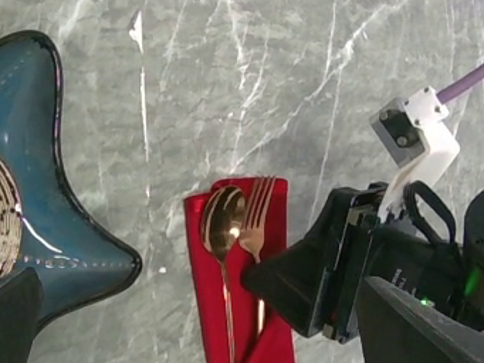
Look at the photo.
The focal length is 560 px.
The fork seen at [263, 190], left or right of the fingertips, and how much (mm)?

right 38 mm

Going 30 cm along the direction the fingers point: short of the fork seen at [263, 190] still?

nope

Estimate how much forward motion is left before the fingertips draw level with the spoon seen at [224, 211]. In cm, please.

17.8 cm

